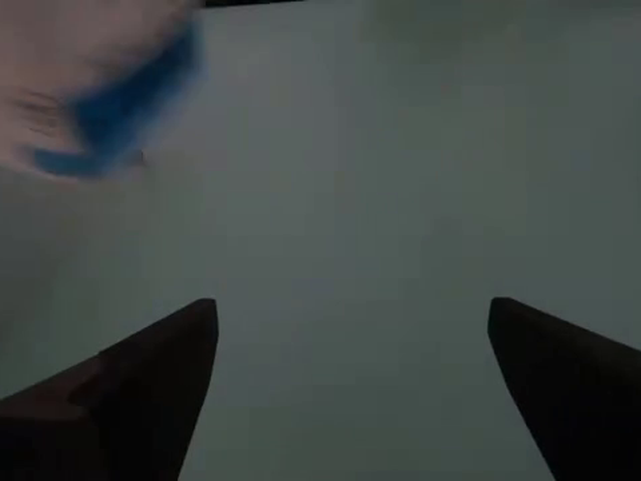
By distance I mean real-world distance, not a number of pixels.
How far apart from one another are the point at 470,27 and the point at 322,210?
0.742 ft

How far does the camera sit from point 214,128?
315 mm

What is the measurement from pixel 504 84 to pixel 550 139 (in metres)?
0.064

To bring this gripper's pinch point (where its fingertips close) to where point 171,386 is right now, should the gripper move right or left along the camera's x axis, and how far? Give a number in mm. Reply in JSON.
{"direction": "left", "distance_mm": 37}

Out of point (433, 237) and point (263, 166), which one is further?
point (263, 166)

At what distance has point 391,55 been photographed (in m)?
0.345

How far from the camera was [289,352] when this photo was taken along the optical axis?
192 mm

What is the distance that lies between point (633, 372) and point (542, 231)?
0.529 feet

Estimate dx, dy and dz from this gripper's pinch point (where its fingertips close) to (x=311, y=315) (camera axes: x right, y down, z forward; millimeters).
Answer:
(-13, 15, 93)

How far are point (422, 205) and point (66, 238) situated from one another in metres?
0.214

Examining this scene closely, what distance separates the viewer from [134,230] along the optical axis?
259mm

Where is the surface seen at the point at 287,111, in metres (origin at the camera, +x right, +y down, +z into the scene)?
(-0.024, -0.094, 0.315)

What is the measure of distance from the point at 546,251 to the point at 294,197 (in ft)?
0.448

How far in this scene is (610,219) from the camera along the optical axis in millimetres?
212

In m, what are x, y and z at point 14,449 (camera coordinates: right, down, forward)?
(-0.032, 0.022, 0.045)

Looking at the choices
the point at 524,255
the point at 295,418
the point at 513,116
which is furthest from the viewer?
the point at 513,116

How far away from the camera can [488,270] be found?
0.204 m

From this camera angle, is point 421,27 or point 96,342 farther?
point 421,27

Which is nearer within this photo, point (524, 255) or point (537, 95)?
point (524, 255)

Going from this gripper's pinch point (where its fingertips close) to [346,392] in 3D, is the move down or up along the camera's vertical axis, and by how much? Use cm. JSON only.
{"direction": "down", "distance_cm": 4.2}

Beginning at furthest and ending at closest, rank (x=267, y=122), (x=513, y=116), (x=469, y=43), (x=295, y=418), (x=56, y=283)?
(x=469, y=43), (x=267, y=122), (x=513, y=116), (x=56, y=283), (x=295, y=418)

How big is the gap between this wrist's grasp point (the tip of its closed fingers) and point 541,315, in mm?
42

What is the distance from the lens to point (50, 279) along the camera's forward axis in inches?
9.52

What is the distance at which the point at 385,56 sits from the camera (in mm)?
345

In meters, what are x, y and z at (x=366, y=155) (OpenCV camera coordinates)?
(0.029, -0.053, 0.271)

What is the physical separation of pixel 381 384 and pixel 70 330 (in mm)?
158

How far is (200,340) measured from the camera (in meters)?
0.094
